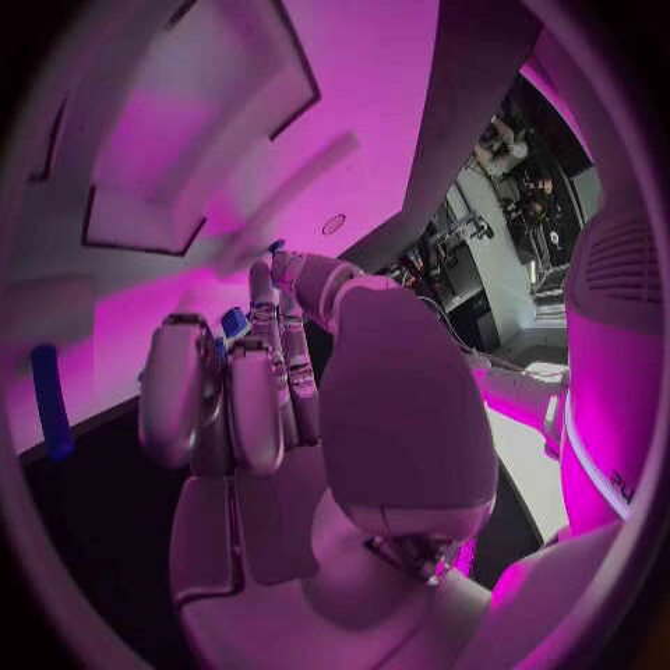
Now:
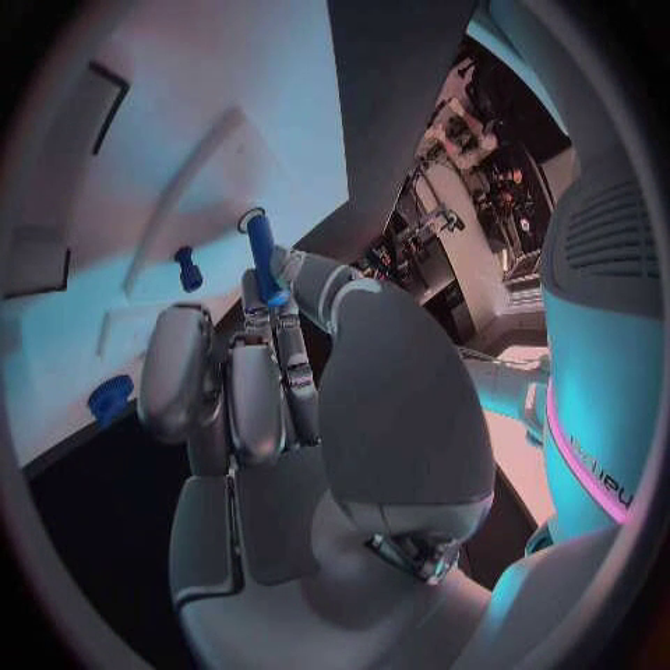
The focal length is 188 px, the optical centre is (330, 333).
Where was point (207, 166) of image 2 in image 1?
[322, 173]
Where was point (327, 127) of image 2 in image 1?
[404, 153]
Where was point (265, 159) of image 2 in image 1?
[359, 174]
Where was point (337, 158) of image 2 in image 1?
[403, 176]
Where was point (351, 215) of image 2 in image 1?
[397, 223]
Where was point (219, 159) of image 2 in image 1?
[332, 169]
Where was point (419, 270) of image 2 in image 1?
[447, 276]
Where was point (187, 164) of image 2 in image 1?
[307, 166]
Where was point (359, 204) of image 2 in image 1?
[407, 213]
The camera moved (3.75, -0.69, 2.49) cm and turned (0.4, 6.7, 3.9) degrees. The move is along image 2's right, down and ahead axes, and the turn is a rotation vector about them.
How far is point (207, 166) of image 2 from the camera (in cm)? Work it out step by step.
Match in image 1: (322, 173)
Lens distortion: too large to triangulate
Estimated depth ≈ 6.2 cm
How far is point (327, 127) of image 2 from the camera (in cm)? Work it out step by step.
Match in image 1: (404, 153)
Lens distortion: too large to triangulate
Estimated depth ≈ 9.3 cm
